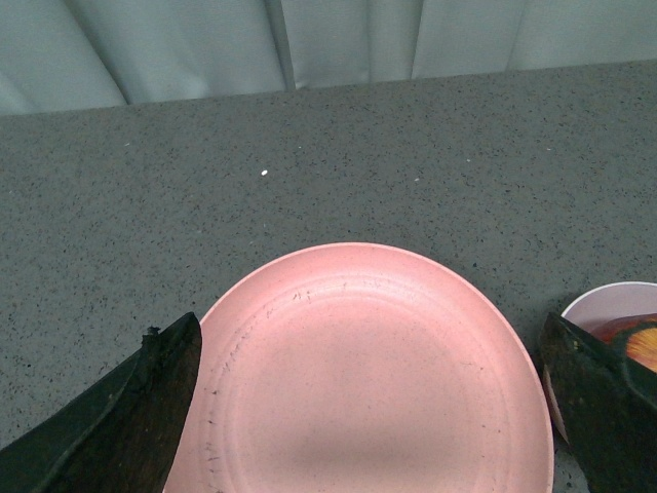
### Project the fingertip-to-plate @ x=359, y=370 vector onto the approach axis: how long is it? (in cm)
Approx. 11.6 centimeters.

